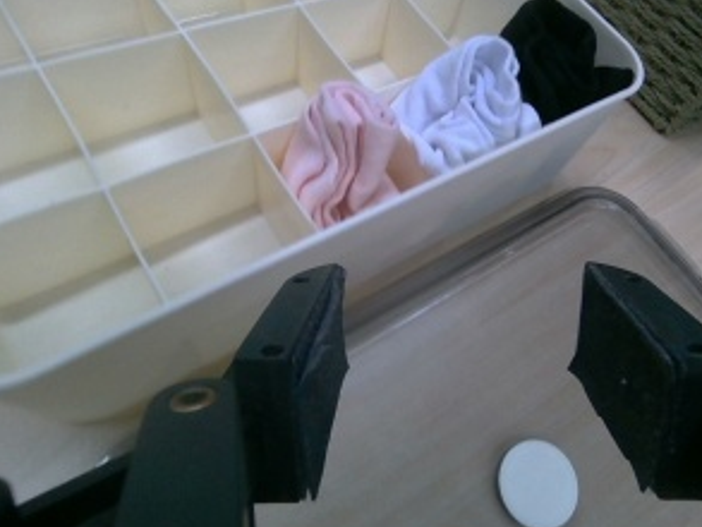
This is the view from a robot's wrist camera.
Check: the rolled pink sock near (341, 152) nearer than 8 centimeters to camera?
no
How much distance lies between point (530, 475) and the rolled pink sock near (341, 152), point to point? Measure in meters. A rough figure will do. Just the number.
0.15
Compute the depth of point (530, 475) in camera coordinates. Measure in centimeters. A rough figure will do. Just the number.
21
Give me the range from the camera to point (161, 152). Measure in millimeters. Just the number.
261
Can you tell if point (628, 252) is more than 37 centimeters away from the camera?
no
